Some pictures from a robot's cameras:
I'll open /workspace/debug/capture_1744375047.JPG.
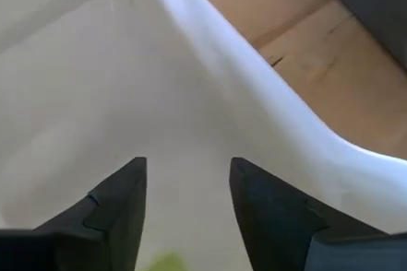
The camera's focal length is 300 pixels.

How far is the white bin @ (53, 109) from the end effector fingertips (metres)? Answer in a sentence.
The gap is 0.091 m.
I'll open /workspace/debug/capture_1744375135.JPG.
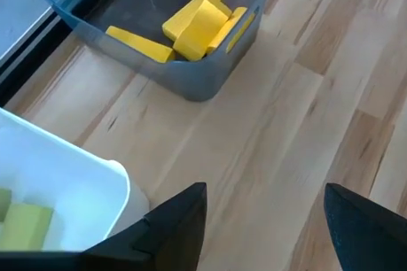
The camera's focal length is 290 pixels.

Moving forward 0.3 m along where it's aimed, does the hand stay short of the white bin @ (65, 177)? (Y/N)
N.
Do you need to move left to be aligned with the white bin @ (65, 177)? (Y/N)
Y.
